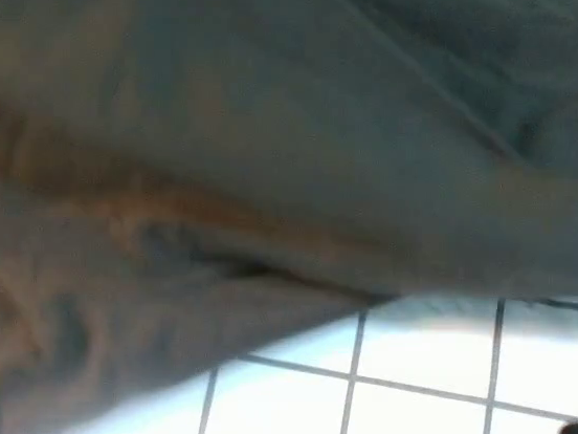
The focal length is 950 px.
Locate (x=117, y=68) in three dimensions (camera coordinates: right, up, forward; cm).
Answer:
(-6.5, 5.6, 36.5)

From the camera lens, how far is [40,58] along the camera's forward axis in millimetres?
367

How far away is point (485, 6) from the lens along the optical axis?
37.1 cm

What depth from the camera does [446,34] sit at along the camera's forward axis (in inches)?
14.48

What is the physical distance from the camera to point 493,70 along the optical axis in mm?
363

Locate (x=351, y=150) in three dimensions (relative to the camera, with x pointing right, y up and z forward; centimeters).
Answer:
(2.3, 2.5, 35.2)

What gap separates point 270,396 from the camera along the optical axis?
0.325 meters

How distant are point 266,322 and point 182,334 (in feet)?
0.095

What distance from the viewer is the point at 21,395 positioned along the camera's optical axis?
0.320m

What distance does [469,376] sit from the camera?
0.325 m

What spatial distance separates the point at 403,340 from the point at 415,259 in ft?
0.096

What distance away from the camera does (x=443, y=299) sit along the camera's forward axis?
334mm

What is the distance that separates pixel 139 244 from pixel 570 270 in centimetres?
15.3

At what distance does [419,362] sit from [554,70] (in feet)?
0.408

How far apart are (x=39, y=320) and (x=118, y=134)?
75 mm

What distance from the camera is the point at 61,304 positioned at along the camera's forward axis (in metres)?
0.329

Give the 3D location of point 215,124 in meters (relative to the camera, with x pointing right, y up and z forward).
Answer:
(-0.028, 0.035, 0.357)
